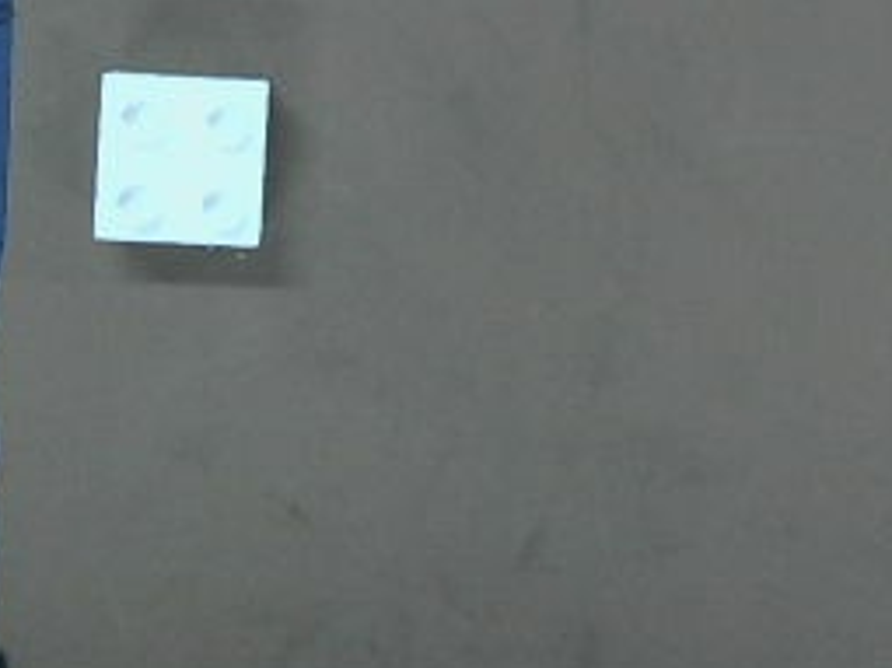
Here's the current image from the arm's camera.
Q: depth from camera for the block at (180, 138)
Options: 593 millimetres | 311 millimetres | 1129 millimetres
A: 311 millimetres
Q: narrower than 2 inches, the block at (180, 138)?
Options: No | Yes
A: Yes
